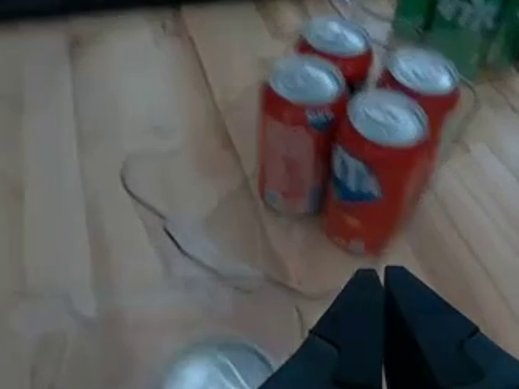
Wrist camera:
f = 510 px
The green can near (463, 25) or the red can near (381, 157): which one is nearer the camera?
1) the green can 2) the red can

2) the red can

